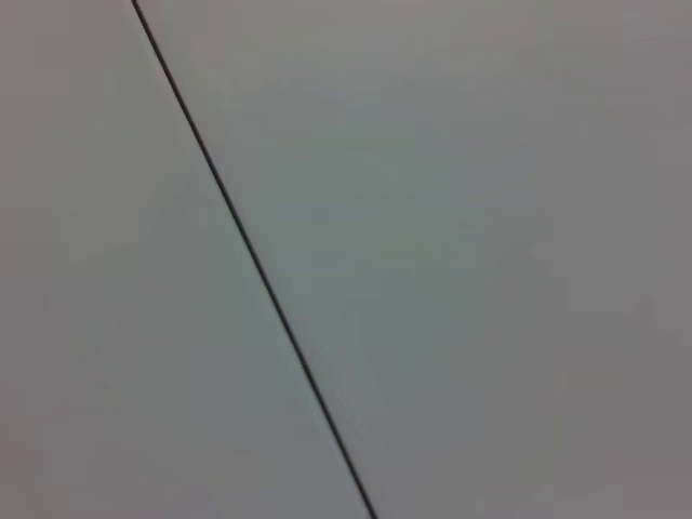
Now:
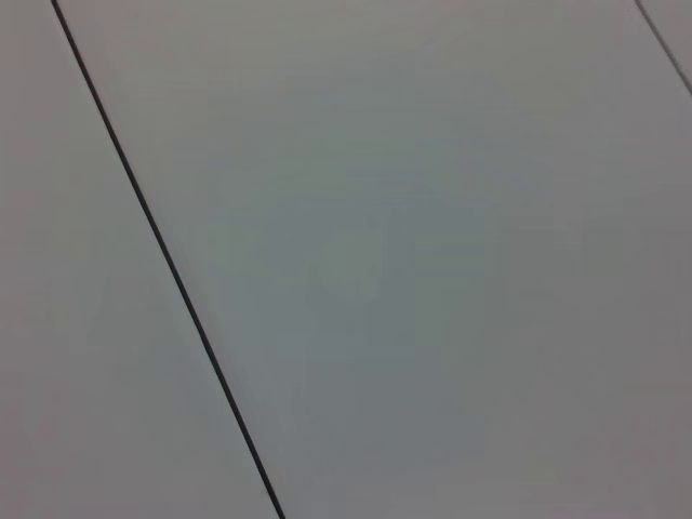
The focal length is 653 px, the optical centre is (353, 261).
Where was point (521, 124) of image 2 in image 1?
[619, 137]
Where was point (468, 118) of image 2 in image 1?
[563, 133]
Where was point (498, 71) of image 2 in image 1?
[592, 85]
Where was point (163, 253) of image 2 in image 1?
[263, 280]
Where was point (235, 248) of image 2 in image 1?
[332, 273]
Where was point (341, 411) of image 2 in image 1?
[443, 436]
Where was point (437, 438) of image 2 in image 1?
[544, 464]
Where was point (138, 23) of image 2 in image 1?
[234, 59]
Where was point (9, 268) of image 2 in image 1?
[121, 299]
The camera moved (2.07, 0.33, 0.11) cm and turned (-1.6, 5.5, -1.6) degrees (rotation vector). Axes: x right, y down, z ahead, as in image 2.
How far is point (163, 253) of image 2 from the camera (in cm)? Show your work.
Match in image 1: (263, 280)
Lens distortion: small
Corrected for the turn = (263, 280) rotated by (1.6, -5.5, 1.6) degrees = (198, 258)
Shift in x = 198 − 163 = 35 px
Pixels from centre = 198 − 353 = -155 px
Depth = (focal length × move right − pixels from centre × move ahead) ÷ shift = (653 × 2.07 − (-155) × 0.11) ÷ 35 = (1351.71 − (-17.05)) ÷ 35 = 1368.76 ÷ 35 = 39.1 cm
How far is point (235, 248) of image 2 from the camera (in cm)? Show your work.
Match in image 1: (332, 273)
Lens distortion: small
Corrected for the turn = (332, 273) rotated by (1.6, -5.5, 1.6) degrees = (269, 253)
Shift in x = 269 − 235 = 34 px
Pixels from centre = 269 − 353 = -84 px
Depth = (focal length × move right − pixels from centre × move ahead) ÷ shift = (653 × 2.07 − (-84) × 0.11) ÷ 34 = (1351.71 − (-9.24)) ÷ 34 = 1360.95 ÷ 34 = 40.0 cm
